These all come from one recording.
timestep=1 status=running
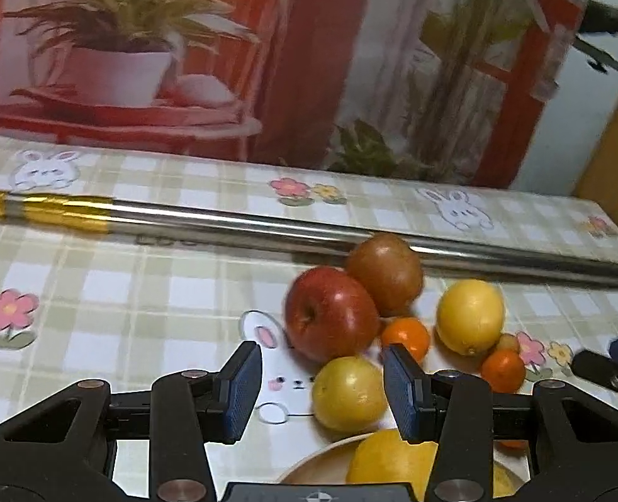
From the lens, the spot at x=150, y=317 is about 12.5 in away.
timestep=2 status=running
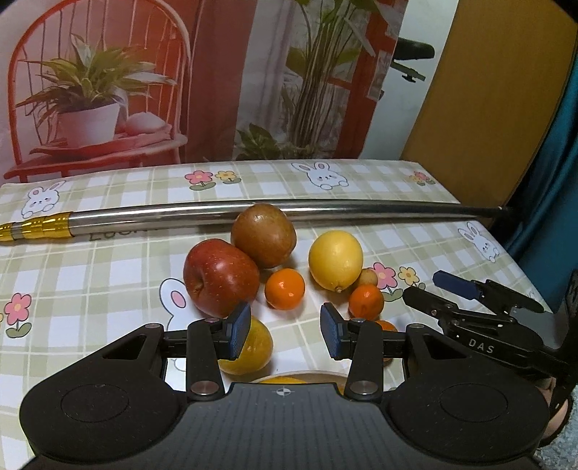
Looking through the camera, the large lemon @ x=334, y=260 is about 9.7 in away.
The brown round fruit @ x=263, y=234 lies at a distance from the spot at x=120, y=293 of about 5.9 in.
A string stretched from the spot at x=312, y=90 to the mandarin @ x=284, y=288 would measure 20.6 in.
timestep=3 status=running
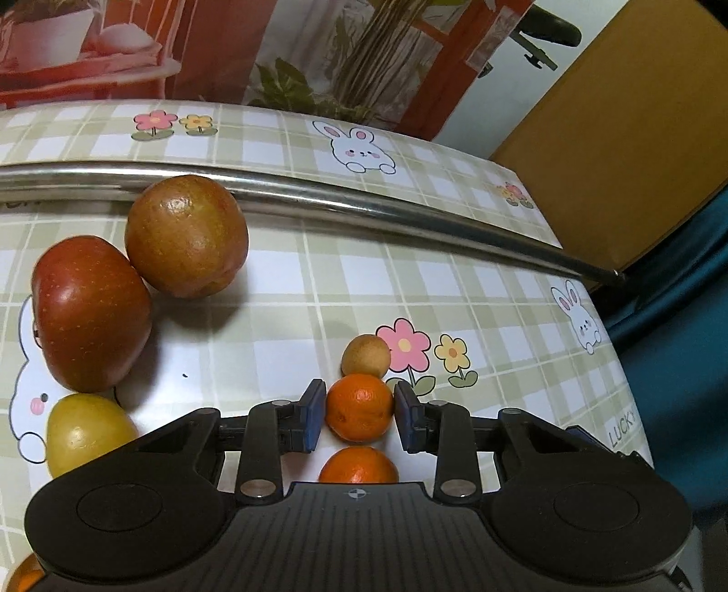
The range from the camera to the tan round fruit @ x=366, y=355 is 7.0 in.
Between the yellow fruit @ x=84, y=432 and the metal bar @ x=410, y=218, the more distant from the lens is the metal bar.
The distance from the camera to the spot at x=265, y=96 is 17.9 in.
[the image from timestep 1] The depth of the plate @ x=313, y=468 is 9.1 in.
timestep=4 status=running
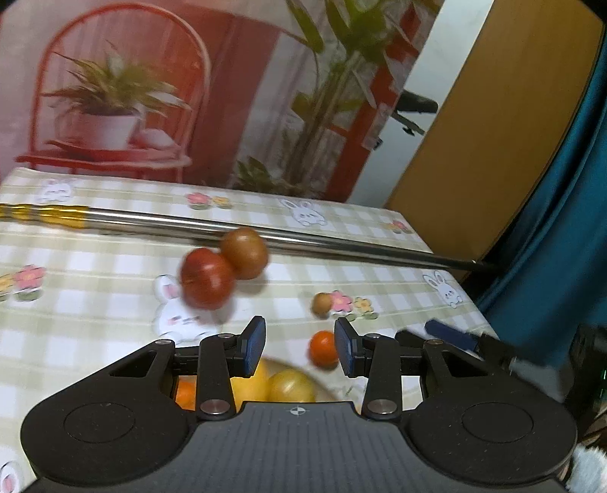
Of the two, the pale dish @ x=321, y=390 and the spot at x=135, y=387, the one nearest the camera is the spot at x=135, y=387.
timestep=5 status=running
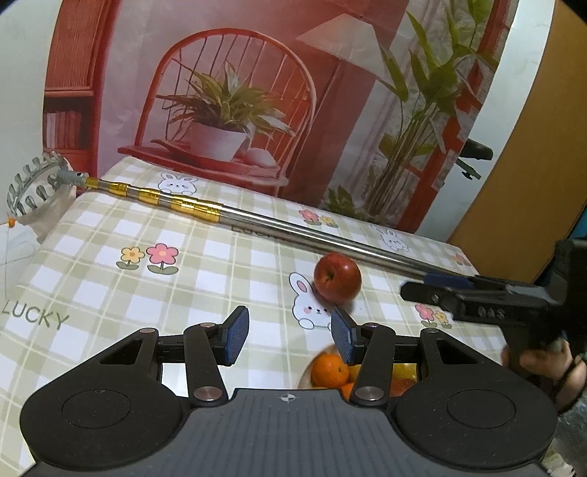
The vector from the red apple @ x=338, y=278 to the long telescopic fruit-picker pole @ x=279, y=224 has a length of 5.5 in.
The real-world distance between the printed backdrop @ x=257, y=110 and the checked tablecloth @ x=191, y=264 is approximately 17.3 in.
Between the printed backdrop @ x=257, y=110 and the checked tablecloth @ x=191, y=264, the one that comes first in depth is the checked tablecloth.
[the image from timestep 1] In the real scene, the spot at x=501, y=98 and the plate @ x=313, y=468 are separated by 27.6 in, point to point.
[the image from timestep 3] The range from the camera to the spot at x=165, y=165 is 6.9 in.
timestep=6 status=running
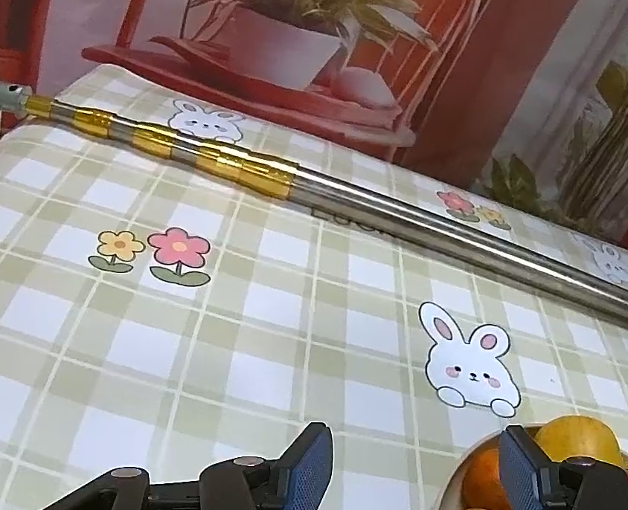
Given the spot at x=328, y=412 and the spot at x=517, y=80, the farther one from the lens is the spot at x=517, y=80.
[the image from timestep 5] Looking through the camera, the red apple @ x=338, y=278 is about 13.1 in away.
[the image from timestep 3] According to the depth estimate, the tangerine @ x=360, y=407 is 5.8 in from the camera.
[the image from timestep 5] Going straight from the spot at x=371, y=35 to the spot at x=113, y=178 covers 25.6 in.
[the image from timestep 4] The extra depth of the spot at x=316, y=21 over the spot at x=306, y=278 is 2.7 in.
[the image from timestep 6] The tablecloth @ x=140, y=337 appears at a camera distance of 11.5 in.
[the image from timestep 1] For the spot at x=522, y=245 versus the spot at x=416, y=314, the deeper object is the spot at x=522, y=245.
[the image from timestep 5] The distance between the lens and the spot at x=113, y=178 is 16.1 in.
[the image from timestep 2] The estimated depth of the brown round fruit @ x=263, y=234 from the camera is 9.3 in.
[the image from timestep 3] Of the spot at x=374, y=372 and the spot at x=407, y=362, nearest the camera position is the spot at x=374, y=372.
